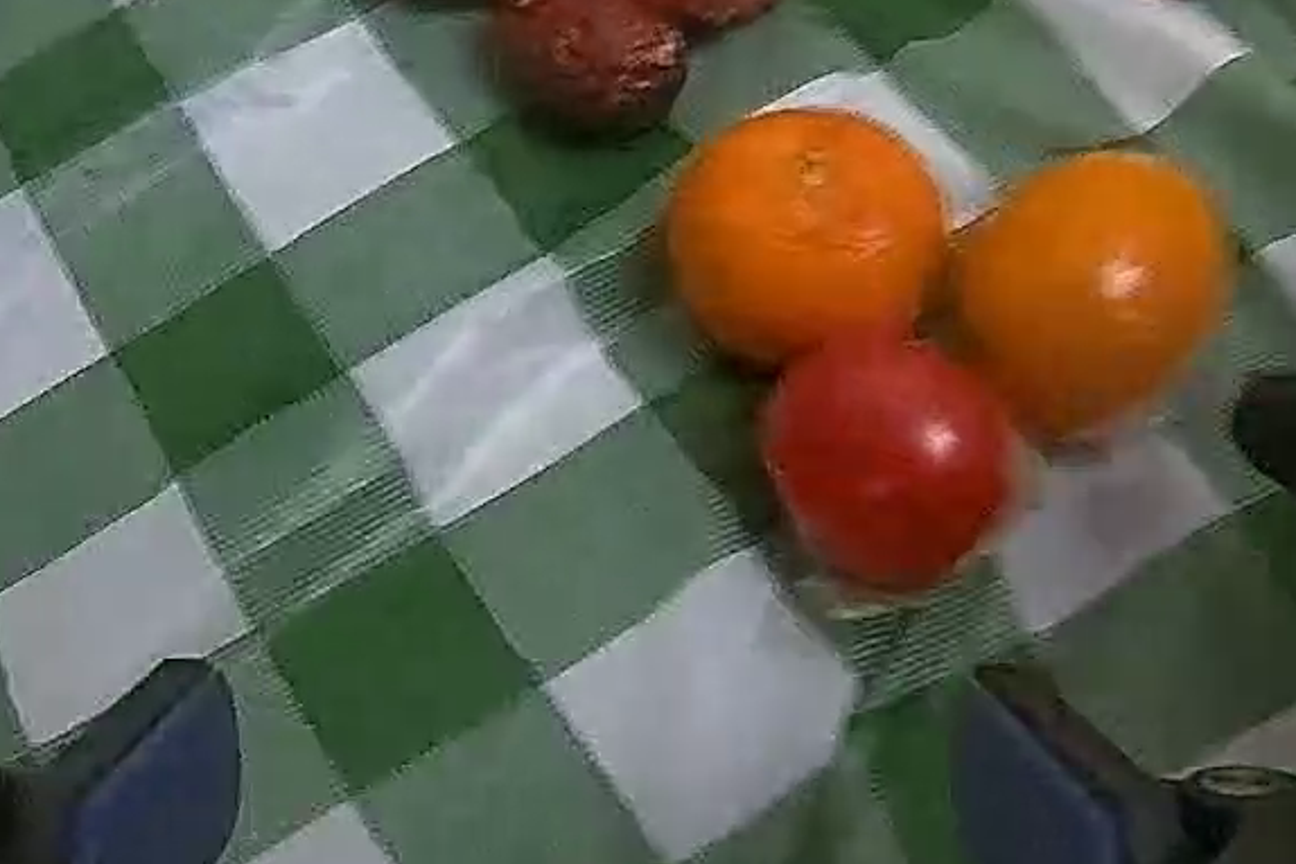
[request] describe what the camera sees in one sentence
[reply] A smooth red tomato-like item sits next to two orange fruits on a green and white cloth, with some wrinkled dark red round items at the top edge and dark blue gripper fingers at the bottom.
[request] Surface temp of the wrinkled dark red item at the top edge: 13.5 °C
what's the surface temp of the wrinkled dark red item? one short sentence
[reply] Its surface temperature is 13.5 °C.
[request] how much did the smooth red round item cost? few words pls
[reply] Can't tell from the photo
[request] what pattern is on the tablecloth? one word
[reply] Checkered
